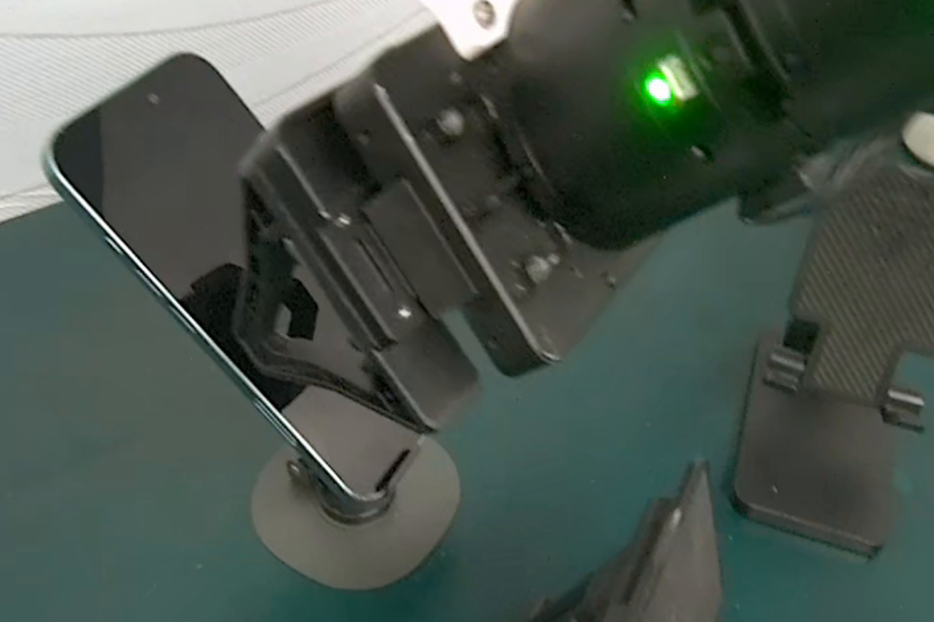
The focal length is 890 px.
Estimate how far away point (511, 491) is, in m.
0.392
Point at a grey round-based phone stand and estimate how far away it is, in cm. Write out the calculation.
Position in the image: (351, 545)
Opposite edges: (252, 523), (456, 510)
Size in the image = sqrt((456 - 252)^2 + (523 - 510)^2) = 204 px
True size ≈ 8.5 cm
Distance from the camera = focal length * true size / size in the image = 890 * 8.5 / 204 = 37.1 cm
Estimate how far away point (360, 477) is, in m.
0.310
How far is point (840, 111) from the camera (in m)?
0.147
